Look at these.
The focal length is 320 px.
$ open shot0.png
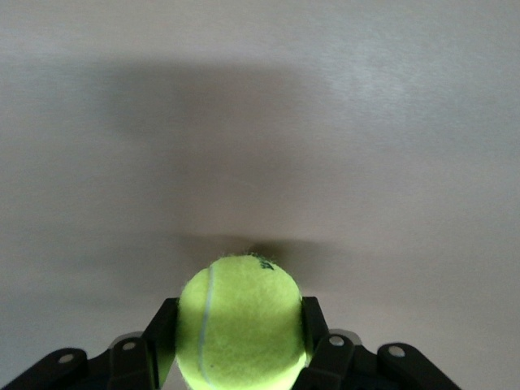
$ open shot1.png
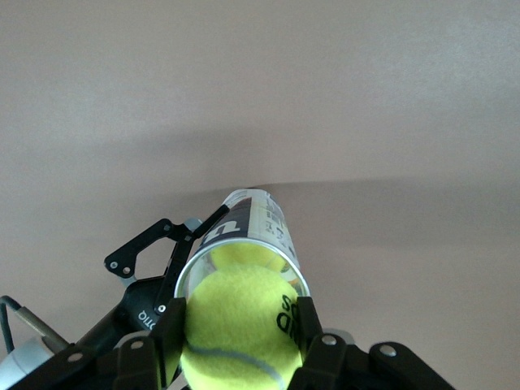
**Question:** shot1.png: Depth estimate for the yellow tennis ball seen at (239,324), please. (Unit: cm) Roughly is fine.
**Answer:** Looks like 13 centimetres.

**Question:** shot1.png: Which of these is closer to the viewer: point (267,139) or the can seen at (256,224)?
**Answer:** Going with the can seen at (256,224).

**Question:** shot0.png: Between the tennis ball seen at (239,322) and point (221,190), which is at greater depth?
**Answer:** Point (221,190) is further.

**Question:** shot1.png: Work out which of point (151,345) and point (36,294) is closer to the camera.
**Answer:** It's point (151,345).

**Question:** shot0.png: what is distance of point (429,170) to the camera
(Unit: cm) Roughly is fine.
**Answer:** 16 centimetres from the camera.

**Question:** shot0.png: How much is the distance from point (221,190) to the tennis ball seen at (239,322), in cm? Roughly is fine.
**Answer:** Just about 7 centimetres.

